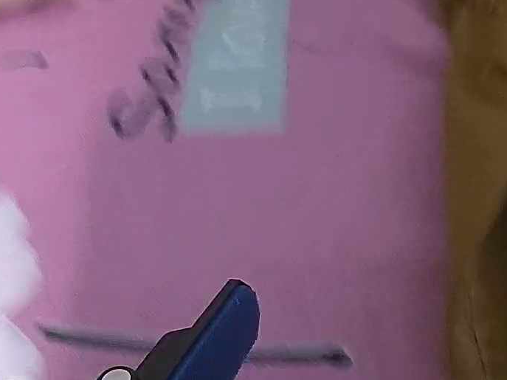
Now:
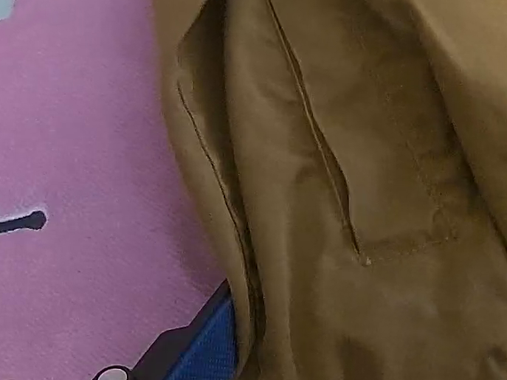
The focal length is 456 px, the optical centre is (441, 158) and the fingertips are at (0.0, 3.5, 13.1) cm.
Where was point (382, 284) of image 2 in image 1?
out of view
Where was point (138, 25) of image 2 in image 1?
[432, 168]
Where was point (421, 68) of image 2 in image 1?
out of view
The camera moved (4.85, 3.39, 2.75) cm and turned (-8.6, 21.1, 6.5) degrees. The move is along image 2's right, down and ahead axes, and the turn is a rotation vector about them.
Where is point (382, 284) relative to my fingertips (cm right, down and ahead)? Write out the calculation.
Match in image 1: out of view, so can't triangulate
Depth: about 12.4 cm
Right of the camera = (x - centre x) * depth / focal length = (382 - 441) * 12.4 / 456 = -1.6 cm
Down from the camera = (y - centre y) * depth / focal length = (284 - 158) * 12.4 / 456 = 3.4 cm
From the fingertips = (right, down, depth) - fingertips = (-1.6, 3.4, 12.4) - (0.0, 3.5, 13.1) = (-1.6, -0.1, -0.7) cm
Is that point where the fingertips would close? yes
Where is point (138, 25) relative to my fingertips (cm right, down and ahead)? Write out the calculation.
Match in image 1: (432, 168)
Lens distortion: too large to triangulate
Depth: about 14.1 cm
Right of the camera: about -11.6 cm
Down from the camera: about -5.1 cm
From the fingertips = (right, down, depth) - fingertips = (-11.6, -5.1, 14.1) - (0.0, 3.5, 13.1) = (-11.6, -8.6, 1.0) cm
Is that point where the fingertips would close? no
